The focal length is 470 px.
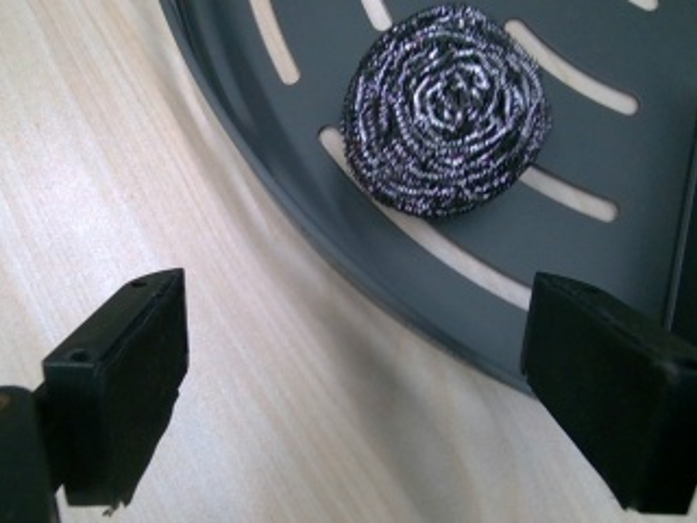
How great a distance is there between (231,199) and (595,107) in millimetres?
135

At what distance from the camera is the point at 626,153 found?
0.18 meters

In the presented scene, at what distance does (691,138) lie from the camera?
6.98 inches

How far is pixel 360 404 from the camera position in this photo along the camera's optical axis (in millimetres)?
165

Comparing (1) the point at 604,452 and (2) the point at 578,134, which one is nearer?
(1) the point at 604,452

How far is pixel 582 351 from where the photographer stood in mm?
84

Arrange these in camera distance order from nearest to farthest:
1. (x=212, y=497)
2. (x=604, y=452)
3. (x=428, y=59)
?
(x=604, y=452) → (x=428, y=59) → (x=212, y=497)

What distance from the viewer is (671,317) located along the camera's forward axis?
167mm

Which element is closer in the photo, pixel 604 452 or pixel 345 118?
pixel 604 452

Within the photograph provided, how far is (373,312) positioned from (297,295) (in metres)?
0.03

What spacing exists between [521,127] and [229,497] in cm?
15.1

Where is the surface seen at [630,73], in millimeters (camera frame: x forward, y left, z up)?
(179, -101, 68)

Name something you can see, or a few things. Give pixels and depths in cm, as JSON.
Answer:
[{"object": "tray", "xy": [327, 44], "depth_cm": 17.6}, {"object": "scourer", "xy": [445, 105], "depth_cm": 13.5}]

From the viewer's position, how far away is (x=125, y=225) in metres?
0.17

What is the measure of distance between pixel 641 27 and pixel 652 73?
18 mm

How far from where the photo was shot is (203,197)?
169mm

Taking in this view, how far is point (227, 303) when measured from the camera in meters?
0.17

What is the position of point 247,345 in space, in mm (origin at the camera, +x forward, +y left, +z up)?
(165, 36, -30)
